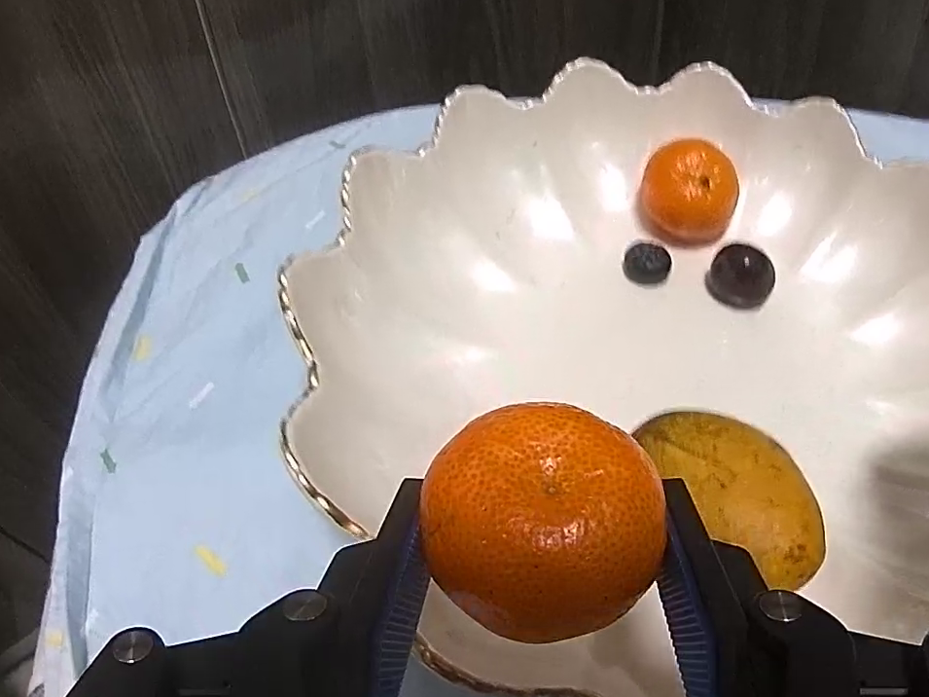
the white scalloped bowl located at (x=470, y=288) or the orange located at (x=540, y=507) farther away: white scalloped bowl
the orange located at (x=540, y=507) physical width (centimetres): 4.1
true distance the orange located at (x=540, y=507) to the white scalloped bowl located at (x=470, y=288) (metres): 0.166
